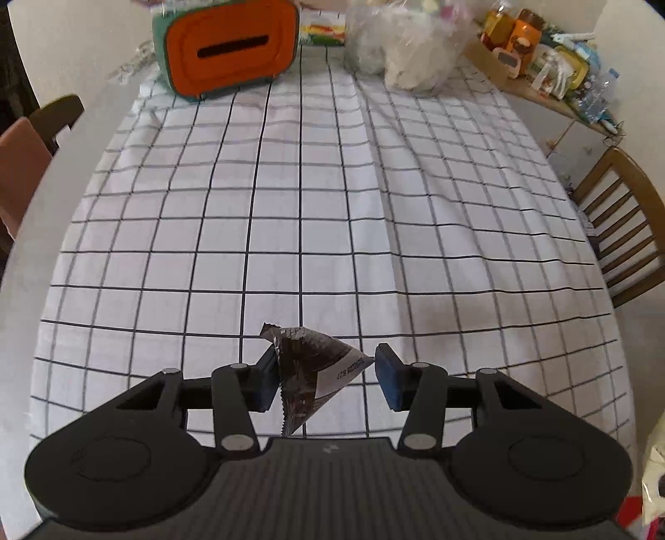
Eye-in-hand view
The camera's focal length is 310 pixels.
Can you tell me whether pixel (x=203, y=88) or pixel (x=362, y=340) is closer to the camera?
pixel (x=362, y=340)
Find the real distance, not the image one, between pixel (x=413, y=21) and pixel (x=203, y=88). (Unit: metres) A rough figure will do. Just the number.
0.32
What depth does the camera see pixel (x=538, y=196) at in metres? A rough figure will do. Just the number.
0.37
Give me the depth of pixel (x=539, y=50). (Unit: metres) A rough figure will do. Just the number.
0.47
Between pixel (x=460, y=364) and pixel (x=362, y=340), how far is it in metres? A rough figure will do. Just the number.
0.09
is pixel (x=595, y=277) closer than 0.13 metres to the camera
nope
